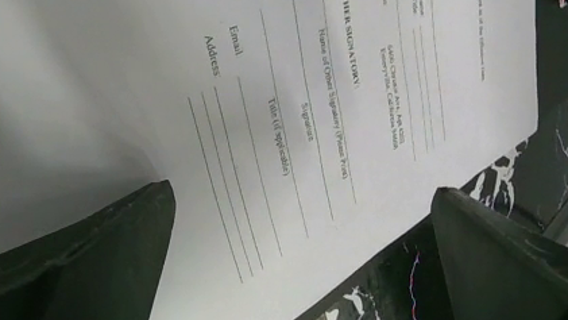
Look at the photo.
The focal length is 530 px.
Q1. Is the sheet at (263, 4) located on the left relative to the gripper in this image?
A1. yes

